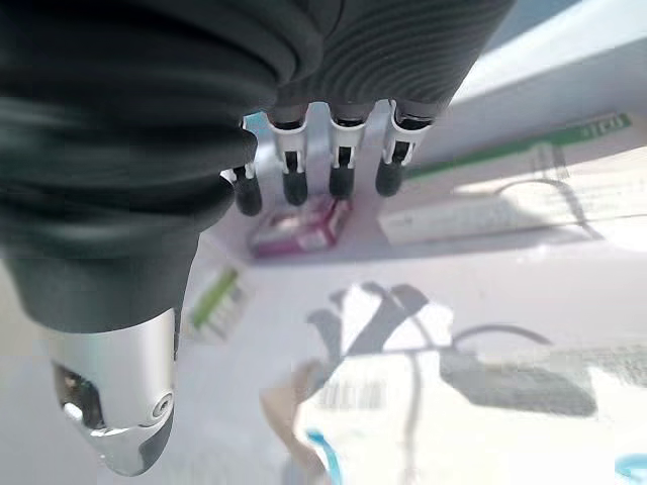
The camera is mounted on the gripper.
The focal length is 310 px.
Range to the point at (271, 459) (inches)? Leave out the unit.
8.0
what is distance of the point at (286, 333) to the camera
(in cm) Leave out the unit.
27.2
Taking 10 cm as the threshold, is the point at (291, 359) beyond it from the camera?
yes
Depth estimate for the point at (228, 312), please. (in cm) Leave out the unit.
31.1
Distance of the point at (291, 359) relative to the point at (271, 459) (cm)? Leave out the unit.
6.8
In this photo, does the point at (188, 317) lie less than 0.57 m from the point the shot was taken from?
yes
